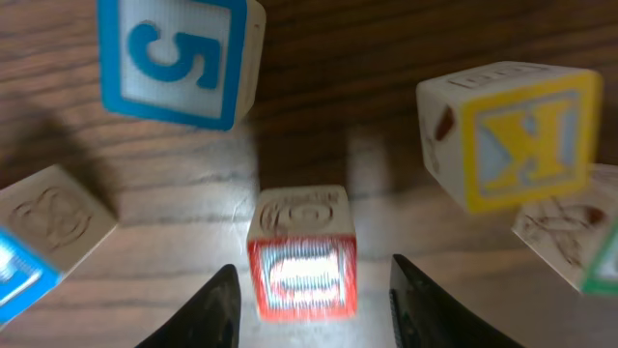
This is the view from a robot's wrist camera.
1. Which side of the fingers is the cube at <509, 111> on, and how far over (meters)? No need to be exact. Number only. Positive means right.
0.05
